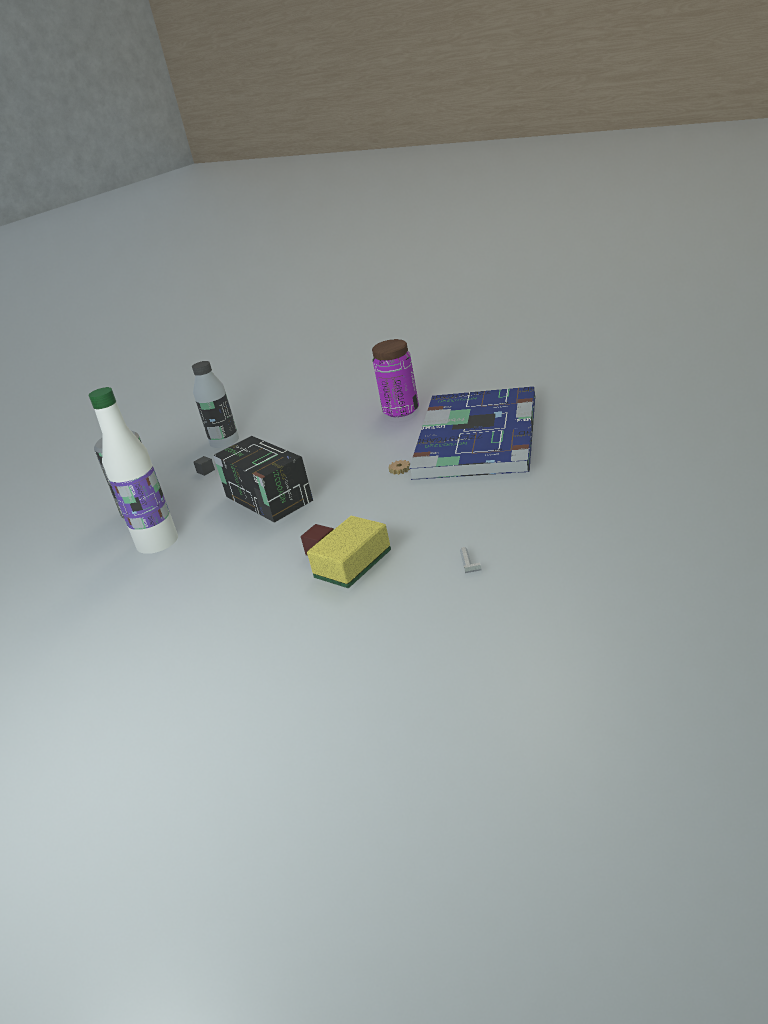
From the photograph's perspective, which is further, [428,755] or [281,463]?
[281,463]

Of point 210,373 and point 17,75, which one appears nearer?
point 210,373

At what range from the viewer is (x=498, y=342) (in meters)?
1.60

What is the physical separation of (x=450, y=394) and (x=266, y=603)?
1.802ft

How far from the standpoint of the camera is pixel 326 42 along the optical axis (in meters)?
4.00

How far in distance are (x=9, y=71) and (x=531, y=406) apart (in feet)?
13.11

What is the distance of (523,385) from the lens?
1.41 meters

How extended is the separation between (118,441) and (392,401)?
1.542ft

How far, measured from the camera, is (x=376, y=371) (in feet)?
4.47

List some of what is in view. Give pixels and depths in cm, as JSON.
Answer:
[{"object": "sponge", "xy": [349, 551], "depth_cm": 99.9}, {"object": "gear", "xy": [399, 467], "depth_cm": 122.8}]

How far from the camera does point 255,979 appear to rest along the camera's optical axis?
0.61 metres

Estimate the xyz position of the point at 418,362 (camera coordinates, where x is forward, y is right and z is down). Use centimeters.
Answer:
(159.1, 6.6, -28.4)

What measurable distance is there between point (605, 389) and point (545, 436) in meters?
0.17

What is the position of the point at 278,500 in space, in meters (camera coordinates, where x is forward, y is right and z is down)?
(1.163, -0.147, -0.016)

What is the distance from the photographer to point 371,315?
1.89 m

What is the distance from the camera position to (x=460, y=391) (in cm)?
144.0

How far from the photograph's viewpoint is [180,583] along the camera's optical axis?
1081 mm

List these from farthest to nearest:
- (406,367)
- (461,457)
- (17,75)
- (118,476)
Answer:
(17,75) > (406,367) > (461,457) > (118,476)
